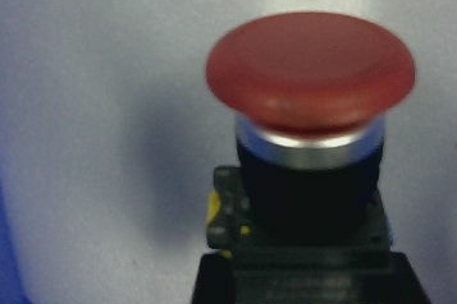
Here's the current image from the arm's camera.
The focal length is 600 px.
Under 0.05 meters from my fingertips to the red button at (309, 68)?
no
